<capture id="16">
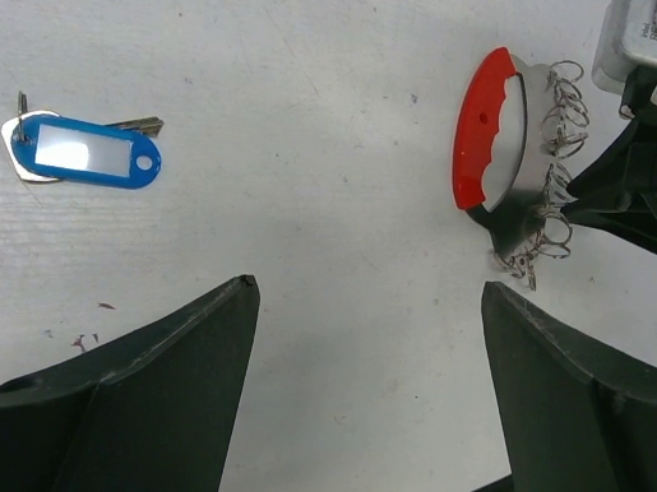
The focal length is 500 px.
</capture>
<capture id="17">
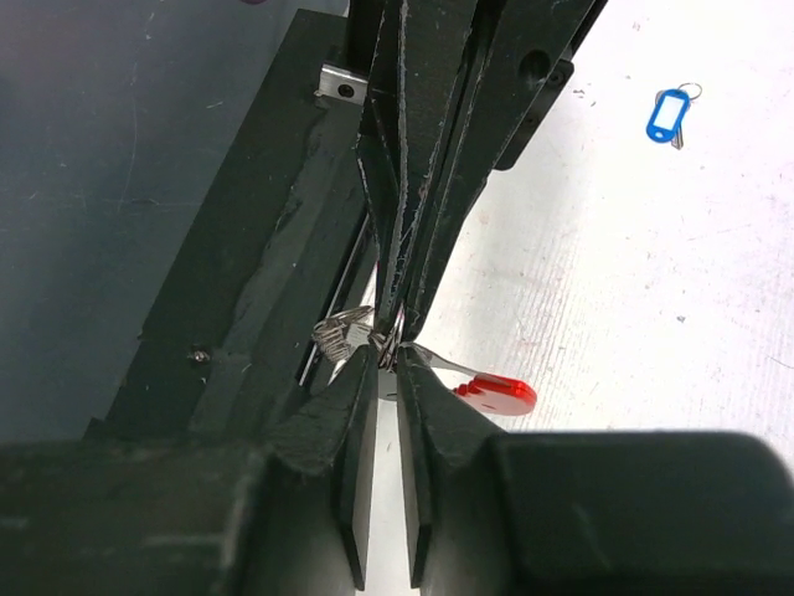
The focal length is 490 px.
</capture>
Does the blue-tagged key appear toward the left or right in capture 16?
Left
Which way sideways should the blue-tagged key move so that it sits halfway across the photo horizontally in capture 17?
Left
